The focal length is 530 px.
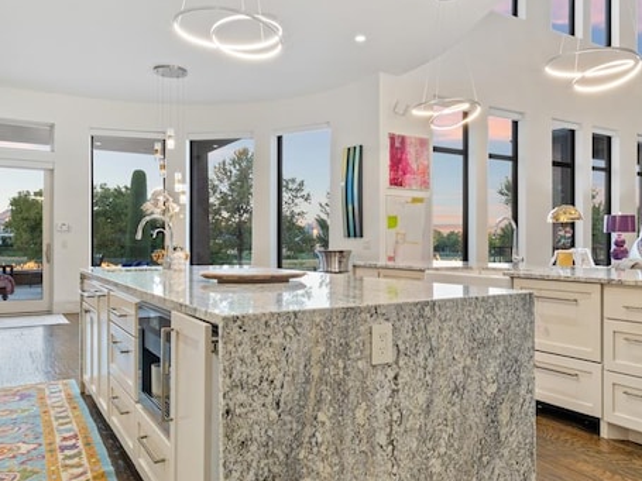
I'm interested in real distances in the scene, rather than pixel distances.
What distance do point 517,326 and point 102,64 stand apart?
5880 mm

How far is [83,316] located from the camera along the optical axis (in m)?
3.63

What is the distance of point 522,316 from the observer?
195 cm

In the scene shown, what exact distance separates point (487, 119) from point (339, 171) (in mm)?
2262

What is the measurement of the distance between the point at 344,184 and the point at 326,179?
2.38 feet

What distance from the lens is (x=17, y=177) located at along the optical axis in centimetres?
766

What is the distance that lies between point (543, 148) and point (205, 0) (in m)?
5.40

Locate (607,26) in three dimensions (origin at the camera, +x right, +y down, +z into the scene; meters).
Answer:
(4.96, -3.71, 8.95)

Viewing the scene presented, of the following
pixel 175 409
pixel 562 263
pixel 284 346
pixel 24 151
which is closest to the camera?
pixel 284 346

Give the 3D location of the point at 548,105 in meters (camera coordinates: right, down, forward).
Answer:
(3.44, -2.05, 7.87)

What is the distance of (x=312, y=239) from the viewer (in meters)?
7.62

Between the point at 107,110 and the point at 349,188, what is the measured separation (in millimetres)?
3871

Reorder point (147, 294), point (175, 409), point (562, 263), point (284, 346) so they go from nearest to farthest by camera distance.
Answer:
point (284, 346)
point (175, 409)
point (147, 294)
point (562, 263)

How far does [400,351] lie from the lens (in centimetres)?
165

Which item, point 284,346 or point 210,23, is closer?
point 284,346

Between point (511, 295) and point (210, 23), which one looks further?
point (210, 23)

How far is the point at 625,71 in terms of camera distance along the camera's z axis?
179 inches

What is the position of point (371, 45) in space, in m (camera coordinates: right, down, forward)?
(0.54, -2.05, 5.59)

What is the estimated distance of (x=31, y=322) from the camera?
22.9 ft

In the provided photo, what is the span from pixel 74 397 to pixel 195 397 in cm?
265

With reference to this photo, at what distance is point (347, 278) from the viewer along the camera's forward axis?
275cm

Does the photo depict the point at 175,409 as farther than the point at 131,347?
No

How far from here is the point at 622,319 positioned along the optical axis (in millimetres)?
2793
